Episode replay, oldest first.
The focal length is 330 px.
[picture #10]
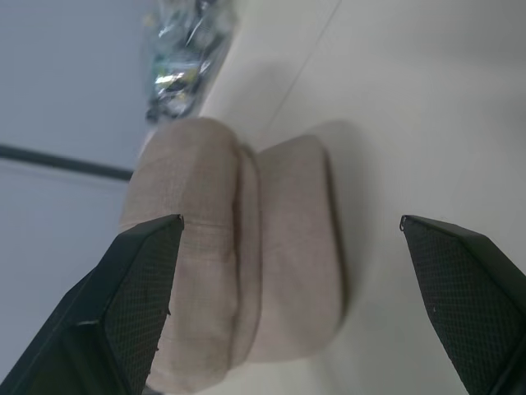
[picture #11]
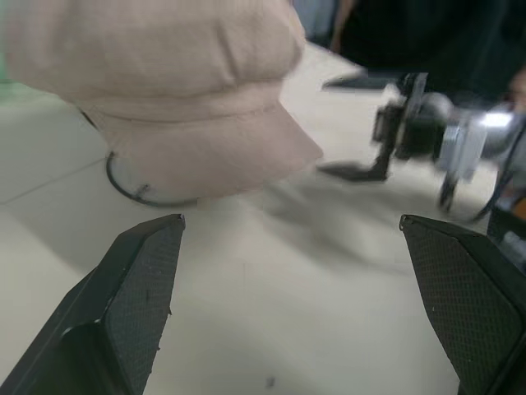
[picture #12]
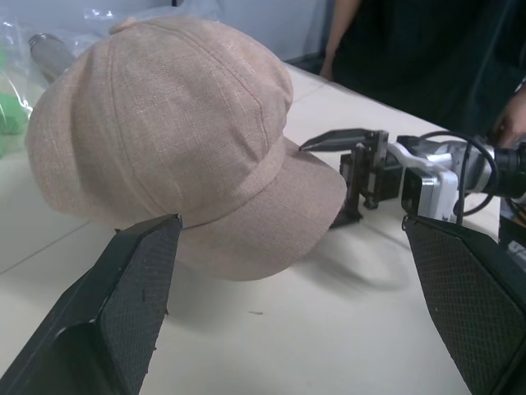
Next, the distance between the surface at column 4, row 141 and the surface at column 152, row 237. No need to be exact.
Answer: about 43 cm
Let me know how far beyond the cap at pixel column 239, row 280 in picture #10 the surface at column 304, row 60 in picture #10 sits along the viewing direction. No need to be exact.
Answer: about 8 cm
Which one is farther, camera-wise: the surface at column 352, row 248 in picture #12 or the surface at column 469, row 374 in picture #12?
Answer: the surface at column 352, row 248 in picture #12
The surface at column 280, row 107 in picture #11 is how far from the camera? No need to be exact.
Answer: about 24 cm
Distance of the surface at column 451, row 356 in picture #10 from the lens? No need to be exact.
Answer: about 8 cm
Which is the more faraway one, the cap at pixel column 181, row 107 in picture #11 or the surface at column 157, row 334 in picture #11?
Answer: the cap at pixel column 181, row 107 in picture #11
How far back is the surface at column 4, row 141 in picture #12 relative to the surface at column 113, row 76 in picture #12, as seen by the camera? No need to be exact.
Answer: about 22 cm
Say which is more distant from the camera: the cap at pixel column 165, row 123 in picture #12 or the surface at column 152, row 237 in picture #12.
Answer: the cap at pixel column 165, row 123 in picture #12
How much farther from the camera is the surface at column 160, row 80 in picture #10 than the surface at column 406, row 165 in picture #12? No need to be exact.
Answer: 24 cm
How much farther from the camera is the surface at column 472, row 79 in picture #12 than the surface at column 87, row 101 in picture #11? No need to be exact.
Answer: 52 cm
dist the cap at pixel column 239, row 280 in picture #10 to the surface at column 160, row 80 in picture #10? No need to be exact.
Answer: about 41 cm
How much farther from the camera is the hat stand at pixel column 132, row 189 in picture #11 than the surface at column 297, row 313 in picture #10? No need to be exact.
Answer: 11 cm
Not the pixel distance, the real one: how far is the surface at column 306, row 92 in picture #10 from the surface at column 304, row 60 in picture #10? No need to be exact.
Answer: about 4 cm
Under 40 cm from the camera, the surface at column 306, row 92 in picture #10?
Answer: yes
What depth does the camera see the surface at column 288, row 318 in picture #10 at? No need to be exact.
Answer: about 22 cm
